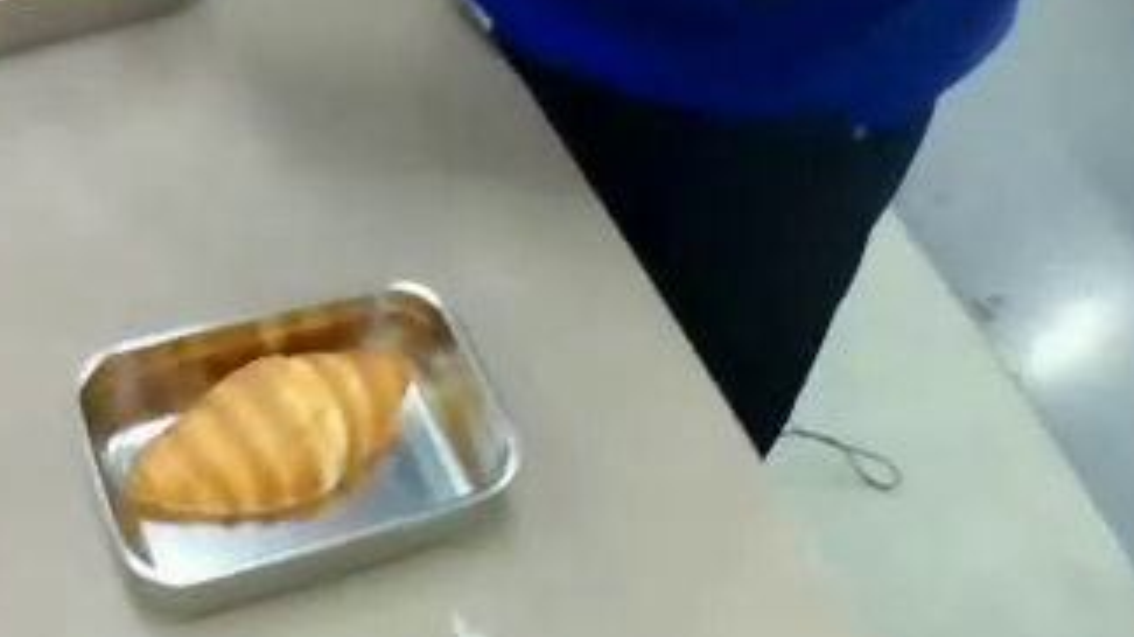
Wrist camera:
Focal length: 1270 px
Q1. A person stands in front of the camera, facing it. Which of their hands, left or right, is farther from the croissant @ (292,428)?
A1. left

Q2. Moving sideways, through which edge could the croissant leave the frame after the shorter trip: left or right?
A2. left

